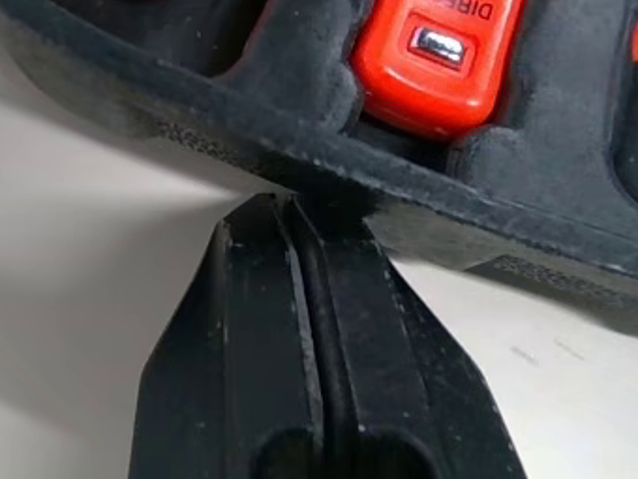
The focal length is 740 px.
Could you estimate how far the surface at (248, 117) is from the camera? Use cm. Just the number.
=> 7.3
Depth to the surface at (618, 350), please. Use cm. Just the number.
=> 11.6
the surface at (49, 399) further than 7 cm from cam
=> yes
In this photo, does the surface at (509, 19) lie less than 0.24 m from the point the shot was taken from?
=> yes
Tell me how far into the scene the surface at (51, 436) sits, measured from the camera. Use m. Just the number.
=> 0.091
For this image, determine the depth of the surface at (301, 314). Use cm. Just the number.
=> 7.0
